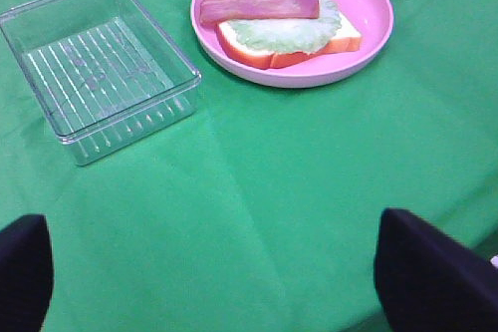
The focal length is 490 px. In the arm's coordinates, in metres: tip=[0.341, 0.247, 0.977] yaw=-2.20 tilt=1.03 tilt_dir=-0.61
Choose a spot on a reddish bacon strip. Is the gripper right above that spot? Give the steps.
Reddish bacon strip: pixel (221, 6)
Where the gripper would land: below the picture
Error right in the picture ≈ 0.008 m
Error up in the picture ≈ 0.372 m
Picture right, in the arm's axes = (cos(yaw), sin(yaw)) = (cos(-2.20), sin(-2.20)) = (-0.589, -0.808)
Picture up, in the arm's axes = (-sin(yaw), cos(yaw)) = (0.808, -0.589)
Move = error right × picture right + error up × picture up = 0.008 × (-0.589, -0.808) + 0.372 × (0.808, -0.589) = (0.296, -0.226) m
New position = tip + move = (0.341, 0.247) + (0.296, -0.226) = (0.637, 0.021) m
Distance to move = √(0.296² + (-0.226)²) = 0.372 m
Lined up (within 0.02 m)? 0.372 ≥ 0.02, so no
